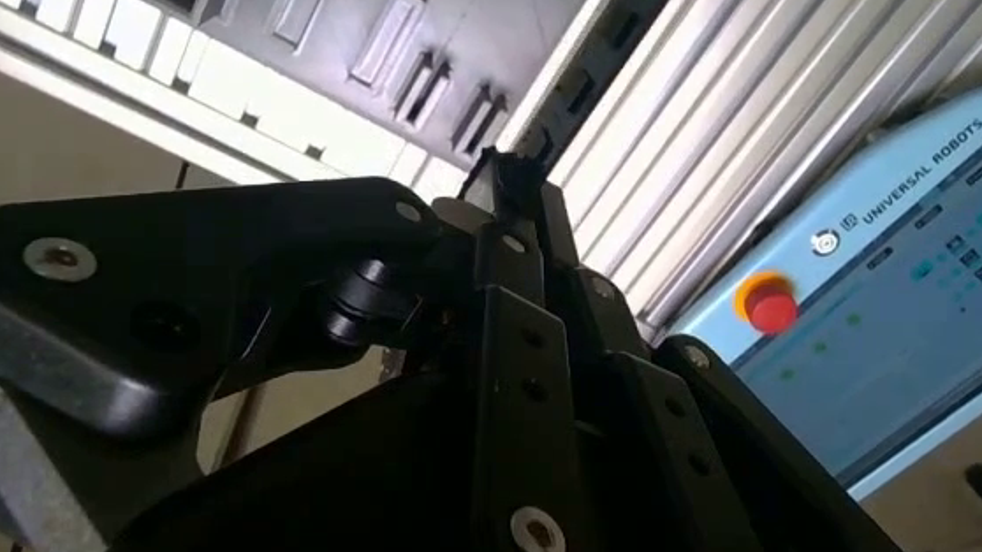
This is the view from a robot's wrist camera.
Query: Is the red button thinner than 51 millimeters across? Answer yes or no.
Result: Yes.
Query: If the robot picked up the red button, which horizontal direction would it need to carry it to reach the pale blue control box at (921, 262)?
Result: Right.
